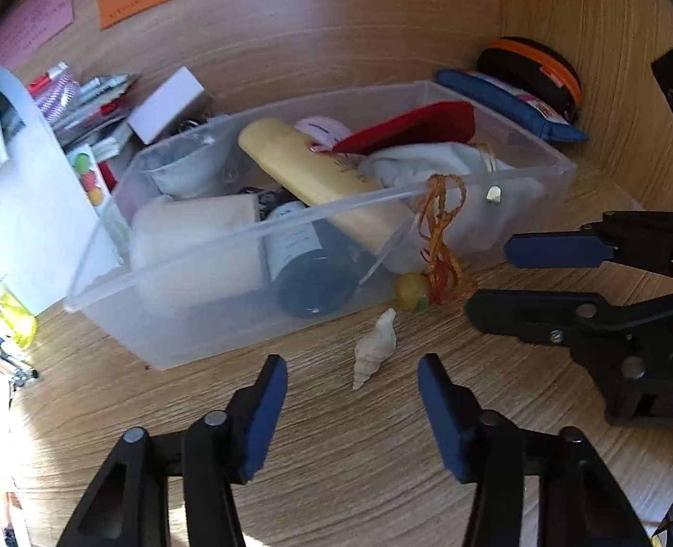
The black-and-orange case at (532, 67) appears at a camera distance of 23 cm.
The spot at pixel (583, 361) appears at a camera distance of 7 cm.
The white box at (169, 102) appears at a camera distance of 20 cm.
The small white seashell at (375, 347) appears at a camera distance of 13 cm.
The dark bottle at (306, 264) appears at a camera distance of 12 cm.
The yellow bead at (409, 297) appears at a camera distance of 14 cm.
